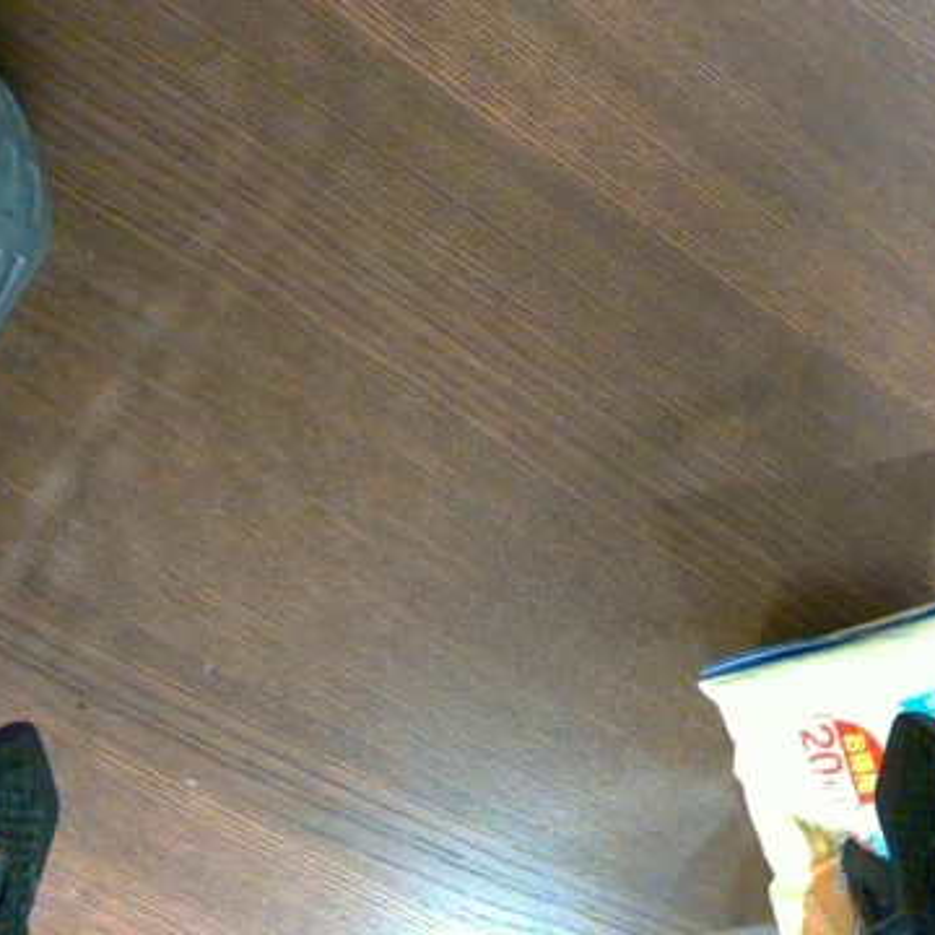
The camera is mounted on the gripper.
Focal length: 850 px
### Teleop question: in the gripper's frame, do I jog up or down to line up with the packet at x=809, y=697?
down

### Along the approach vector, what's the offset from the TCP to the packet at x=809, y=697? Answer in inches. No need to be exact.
7

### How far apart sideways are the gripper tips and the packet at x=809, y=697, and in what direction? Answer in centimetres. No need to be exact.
right 13

